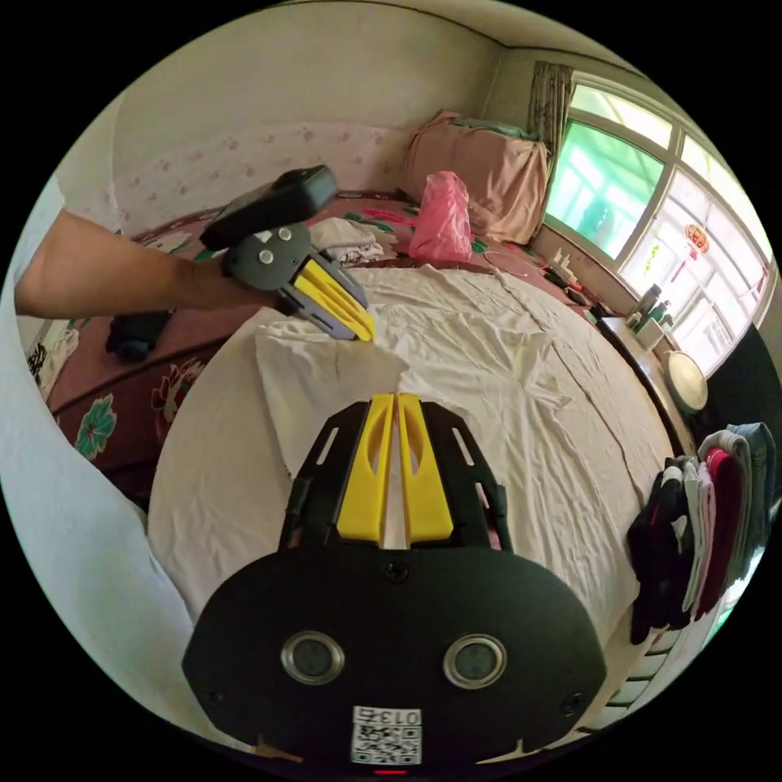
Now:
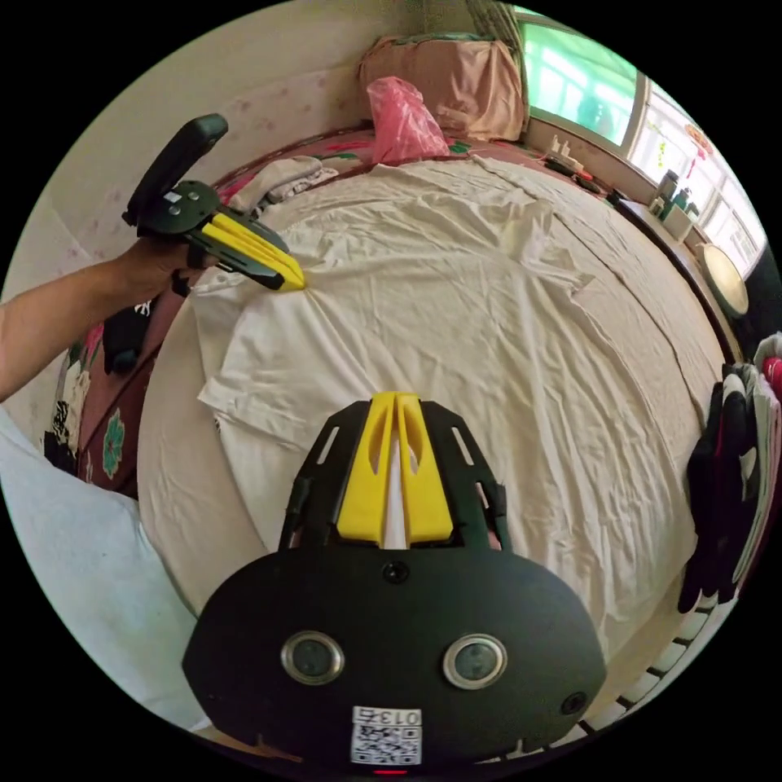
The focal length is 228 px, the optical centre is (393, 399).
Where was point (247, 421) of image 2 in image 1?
hidden
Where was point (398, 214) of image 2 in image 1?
[444, 325]
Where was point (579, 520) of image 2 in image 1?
[550, 563]
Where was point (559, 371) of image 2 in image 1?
[540, 467]
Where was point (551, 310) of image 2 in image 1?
[540, 424]
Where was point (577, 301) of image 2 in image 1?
[557, 418]
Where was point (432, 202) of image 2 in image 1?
[469, 320]
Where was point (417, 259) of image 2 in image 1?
[459, 372]
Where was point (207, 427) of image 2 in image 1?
[272, 470]
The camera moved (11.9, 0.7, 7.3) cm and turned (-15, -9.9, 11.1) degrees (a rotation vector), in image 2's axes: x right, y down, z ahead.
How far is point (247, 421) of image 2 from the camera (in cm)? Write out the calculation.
Same point in image 1: hidden, so can't triangulate
Depth ≈ 19.3 cm
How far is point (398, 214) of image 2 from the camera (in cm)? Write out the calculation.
Same point in image 1: (444, 325)
Lens distortion: too large to triangulate
Depth ≈ 27.1 cm
